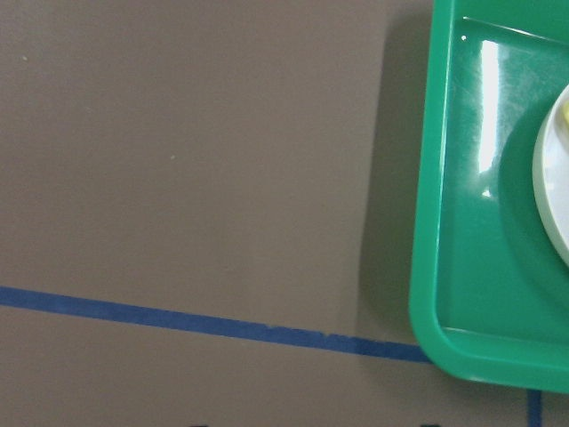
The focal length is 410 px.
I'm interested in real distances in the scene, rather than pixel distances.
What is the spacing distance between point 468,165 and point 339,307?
0.412 ft

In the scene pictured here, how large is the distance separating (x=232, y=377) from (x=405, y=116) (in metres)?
0.192

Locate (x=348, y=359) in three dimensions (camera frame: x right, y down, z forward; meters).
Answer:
(0.037, 0.083, 0.237)

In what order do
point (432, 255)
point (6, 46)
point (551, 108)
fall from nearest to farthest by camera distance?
1. point (432, 255)
2. point (6, 46)
3. point (551, 108)

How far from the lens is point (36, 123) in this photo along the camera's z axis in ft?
0.776

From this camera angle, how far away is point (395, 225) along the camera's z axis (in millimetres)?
255

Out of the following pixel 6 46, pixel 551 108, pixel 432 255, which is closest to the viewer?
pixel 432 255

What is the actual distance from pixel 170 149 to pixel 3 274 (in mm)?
112

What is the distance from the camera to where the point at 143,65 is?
0.251m

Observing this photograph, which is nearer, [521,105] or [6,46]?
[6,46]

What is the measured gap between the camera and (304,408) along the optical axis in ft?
0.753

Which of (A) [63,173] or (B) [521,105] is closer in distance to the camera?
(A) [63,173]

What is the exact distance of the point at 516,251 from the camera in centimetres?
26.2

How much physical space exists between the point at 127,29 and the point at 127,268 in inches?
5.74

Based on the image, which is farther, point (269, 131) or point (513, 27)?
point (513, 27)

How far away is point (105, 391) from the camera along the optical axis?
0.219 meters

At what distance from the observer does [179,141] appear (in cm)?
24.6

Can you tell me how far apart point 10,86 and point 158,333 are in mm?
166

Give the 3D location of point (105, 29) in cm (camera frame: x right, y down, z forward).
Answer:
(-10.9, -11.3, 25.2)

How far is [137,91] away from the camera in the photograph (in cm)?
24.8

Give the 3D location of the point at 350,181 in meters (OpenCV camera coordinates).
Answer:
(0.041, -0.021, 0.256)

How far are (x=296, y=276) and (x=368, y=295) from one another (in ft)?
0.147

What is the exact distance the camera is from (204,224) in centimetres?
24.0
